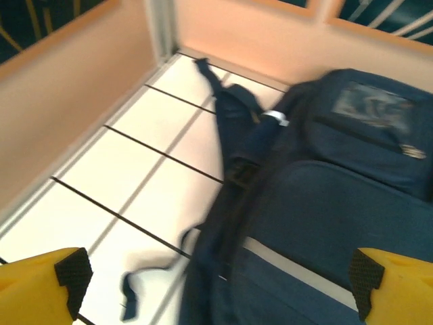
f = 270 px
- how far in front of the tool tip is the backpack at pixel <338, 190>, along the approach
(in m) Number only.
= 0.127
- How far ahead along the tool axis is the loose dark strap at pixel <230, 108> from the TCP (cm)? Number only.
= 31.3
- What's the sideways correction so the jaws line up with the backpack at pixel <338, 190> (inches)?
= 4.1 right
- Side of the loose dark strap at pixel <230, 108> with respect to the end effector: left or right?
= right
